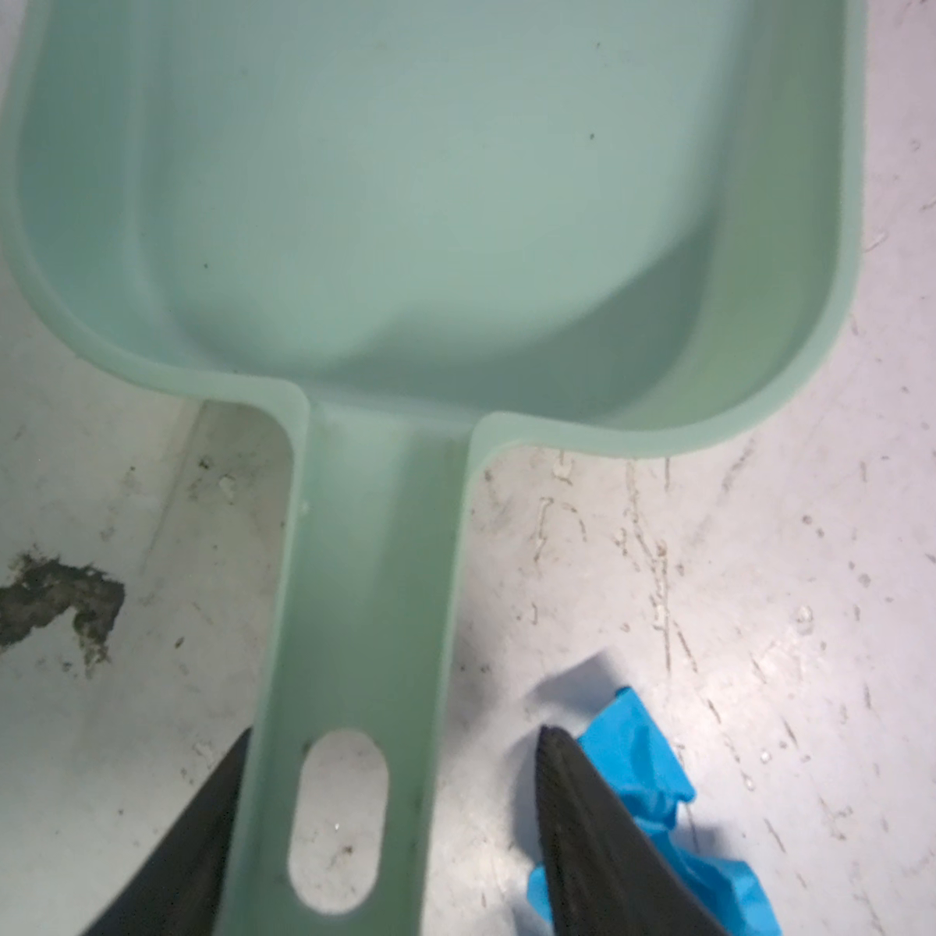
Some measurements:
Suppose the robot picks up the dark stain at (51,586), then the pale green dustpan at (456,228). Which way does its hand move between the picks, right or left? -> right
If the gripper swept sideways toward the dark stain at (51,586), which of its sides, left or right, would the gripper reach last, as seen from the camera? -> left
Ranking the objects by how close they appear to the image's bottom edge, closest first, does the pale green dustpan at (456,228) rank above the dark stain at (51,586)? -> no
